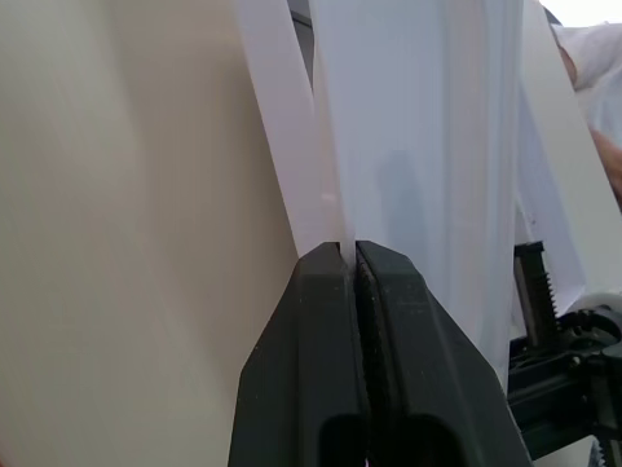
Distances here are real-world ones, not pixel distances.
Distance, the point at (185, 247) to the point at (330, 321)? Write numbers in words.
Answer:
one hundred four millimetres
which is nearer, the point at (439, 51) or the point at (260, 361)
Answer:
the point at (260, 361)
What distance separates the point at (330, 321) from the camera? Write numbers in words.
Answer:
seventy millimetres
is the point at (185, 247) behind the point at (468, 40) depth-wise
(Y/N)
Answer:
Y
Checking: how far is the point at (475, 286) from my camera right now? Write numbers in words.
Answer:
one hundred fifty-one millimetres
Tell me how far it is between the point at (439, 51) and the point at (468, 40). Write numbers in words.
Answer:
eight millimetres
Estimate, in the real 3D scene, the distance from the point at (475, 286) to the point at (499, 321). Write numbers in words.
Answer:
fifteen millimetres
